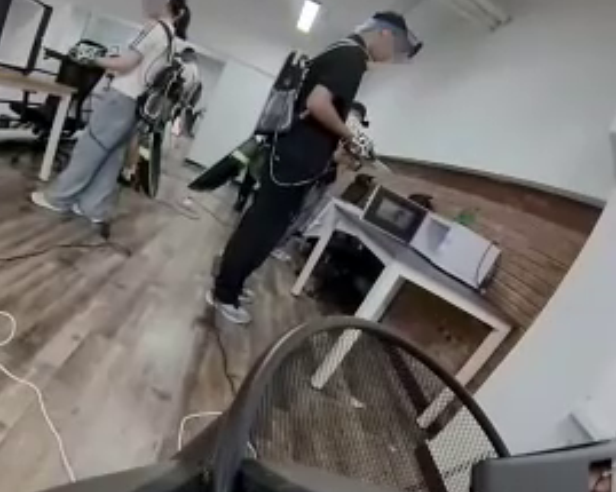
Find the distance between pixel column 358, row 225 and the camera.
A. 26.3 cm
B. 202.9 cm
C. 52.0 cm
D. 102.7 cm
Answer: B
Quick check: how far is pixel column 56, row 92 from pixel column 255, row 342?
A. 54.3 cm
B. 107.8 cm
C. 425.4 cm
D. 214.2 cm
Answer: D
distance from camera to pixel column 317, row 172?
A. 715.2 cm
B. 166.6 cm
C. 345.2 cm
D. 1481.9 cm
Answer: B
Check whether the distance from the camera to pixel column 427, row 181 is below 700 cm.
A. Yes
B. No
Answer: A
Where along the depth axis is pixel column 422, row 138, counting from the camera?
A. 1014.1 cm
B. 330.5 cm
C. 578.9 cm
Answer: B
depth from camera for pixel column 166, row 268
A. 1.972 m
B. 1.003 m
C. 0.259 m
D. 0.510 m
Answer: A
